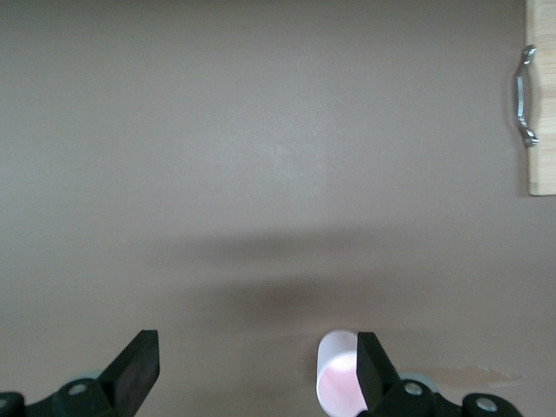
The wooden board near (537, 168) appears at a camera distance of 40.5 centimeters.
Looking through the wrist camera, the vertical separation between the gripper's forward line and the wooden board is 9.3 centimeters up.
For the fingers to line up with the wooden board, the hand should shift 32.2 centimeters to the right.
